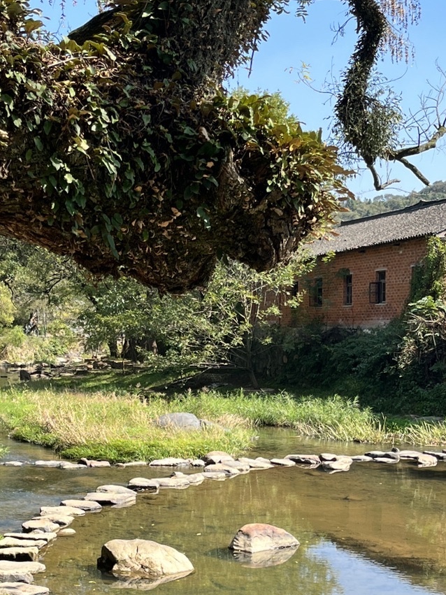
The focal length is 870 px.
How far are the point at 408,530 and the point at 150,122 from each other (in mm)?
10705

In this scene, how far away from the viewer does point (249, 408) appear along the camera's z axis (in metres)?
26.0

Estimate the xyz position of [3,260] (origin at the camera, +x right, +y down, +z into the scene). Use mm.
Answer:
(-10364, -1712, 40977)

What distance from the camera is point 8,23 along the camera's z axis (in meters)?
3.77

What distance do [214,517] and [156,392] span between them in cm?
1708

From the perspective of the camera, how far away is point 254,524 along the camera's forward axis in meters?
12.9

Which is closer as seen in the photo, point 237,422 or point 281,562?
point 281,562

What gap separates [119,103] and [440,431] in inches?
788

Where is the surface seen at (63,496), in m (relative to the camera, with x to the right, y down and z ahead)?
(-2.80, 3.50, 14.81)

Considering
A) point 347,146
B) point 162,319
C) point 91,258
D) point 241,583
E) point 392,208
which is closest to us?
point 91,258

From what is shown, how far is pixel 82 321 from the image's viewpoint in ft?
124

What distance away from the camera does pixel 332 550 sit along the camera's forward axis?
11983mm

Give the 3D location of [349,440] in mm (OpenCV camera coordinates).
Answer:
(3281, 3768, 22739)

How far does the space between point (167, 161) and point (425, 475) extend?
51.0ft

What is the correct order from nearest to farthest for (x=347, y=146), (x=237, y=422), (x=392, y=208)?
(x=347, y=146)
(x=237, y=422)
(x=392, y=208)

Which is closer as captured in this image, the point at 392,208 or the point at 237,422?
the point at 237,422

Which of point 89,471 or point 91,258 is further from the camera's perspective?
point 89,471

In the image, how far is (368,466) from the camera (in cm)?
1949

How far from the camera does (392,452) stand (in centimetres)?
2037

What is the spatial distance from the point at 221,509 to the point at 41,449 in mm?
7507

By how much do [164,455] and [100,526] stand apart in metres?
6.64

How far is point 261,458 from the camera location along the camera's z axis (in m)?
19.7

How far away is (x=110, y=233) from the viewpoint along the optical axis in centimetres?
398
